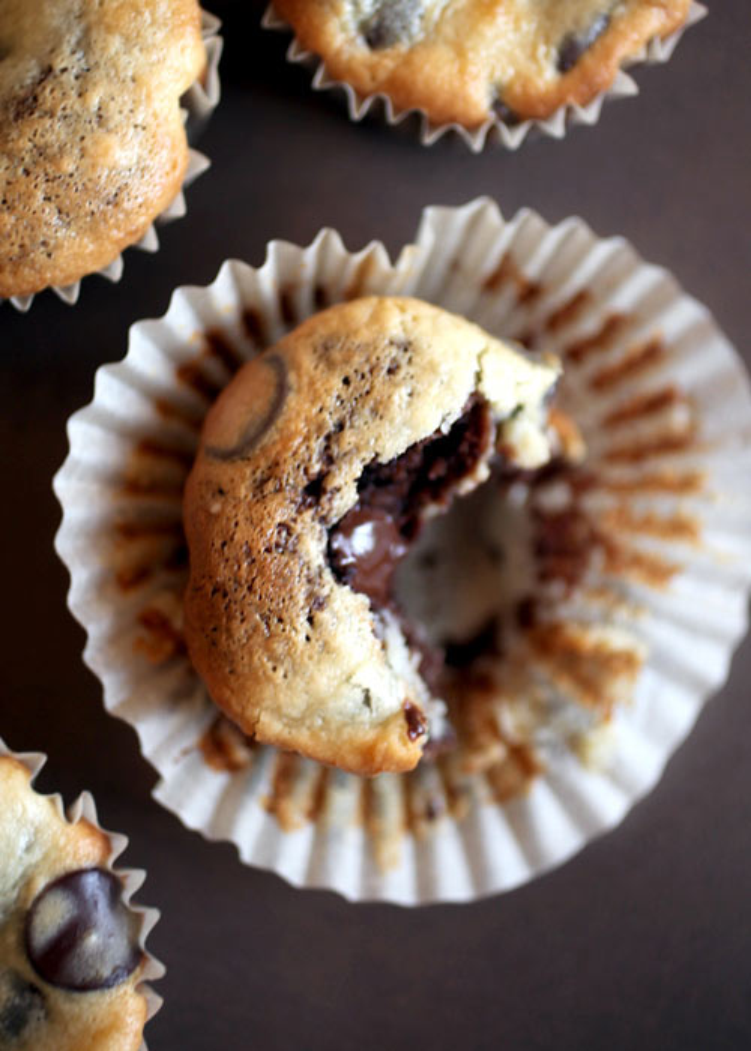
Give the depth of the bitten cupcake seen at 343,518 relative to the camera. Give it in centimetres. Leave out the unit. 19.7
Is it more than 40 cm from the camera to the glossy chocolate chip seen at 83,933? Return a boolean. False
Could you estimate how far the surface at 663,18 is from the camera? Give it in centimetres. Leave out the unit. 20.8
Compute the depth of the surface at 358,559 in camera coordinates. Give it in centimetres. Leave out the unit. 20.0
does the surface at 168,834 exceed 10 cm in distance from the camera
Return a boolean. True
